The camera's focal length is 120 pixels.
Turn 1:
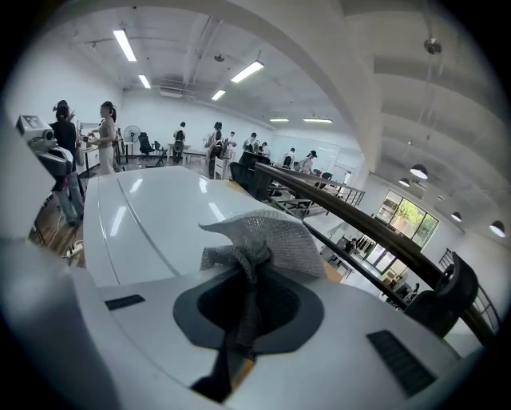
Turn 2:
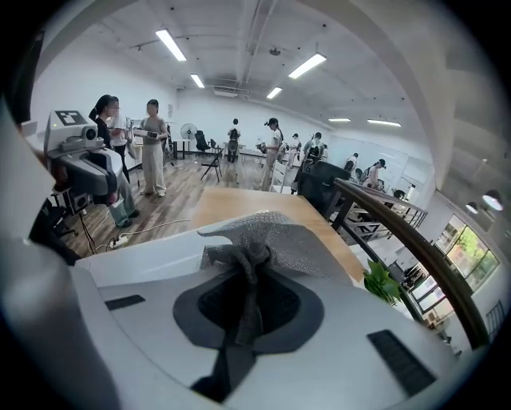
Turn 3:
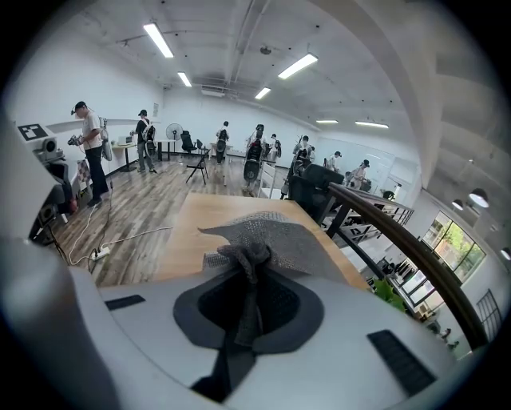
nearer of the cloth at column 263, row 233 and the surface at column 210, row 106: the cloth at column 263, row 233
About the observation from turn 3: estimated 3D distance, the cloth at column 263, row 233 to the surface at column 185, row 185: 2.85m
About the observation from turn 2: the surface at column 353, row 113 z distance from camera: 3.47m
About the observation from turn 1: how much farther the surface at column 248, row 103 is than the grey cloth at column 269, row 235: 4.83m
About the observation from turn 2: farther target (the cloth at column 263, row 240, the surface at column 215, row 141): the surface at column 215, row 141
